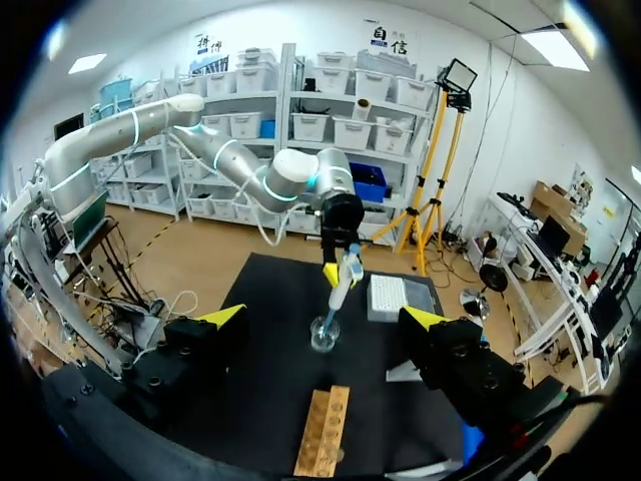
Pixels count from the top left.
Prompt: Is the surface at column 408, row 123 less than 0.9 metres away from where the picture was taken? Reply YES or NO.
Response: NO

Prompt: Is the surface at column 176, row 227 less than 1 metre away from where the picture was taken? Reply YES or NO.
Response: NO

Prompt: Is the surface at column 197, row 267 less than 3.9 metres away from where the picture was taken? Reply YES or NO.
Response: YES

Prompt: Is the surface at column 369, row 279 less than 0.4 metres away from where the picture was taken? Reply YES or NO.
Response: NO

Prompt: Is the surface at column 231, row 388 less than 0.2 metres away from where the picture was taken? Reply YES or NO.
Response: NO

Prompt: Is the surface at column 479, row 204 less than 4 metres away from where the picture was taken? Reply YES or NO.
Response: YES

Prompt: Find the depth of the surface at column 368, row 153. In meters, please. Tell me briefly.
Response: Roughly 1.57 metres.

